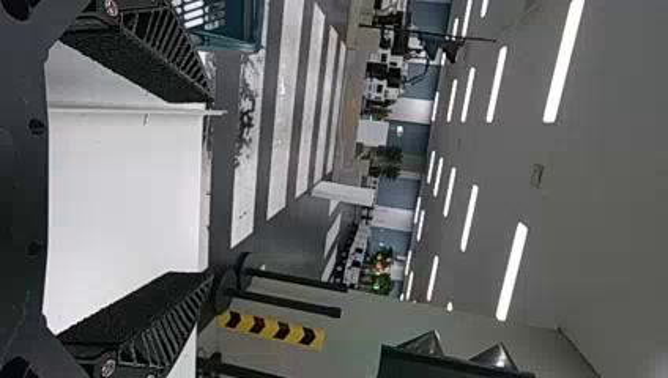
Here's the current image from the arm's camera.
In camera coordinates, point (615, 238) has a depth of 2.4 meters.
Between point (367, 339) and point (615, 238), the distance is 1.9 meters.
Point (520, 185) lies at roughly 4.2 meters from the camera.
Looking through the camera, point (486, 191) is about 5.6 meters away.
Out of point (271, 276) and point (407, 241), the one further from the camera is point (407, 241).
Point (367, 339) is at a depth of 2.5 meters.
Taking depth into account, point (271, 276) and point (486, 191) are 4.2 meters apart.
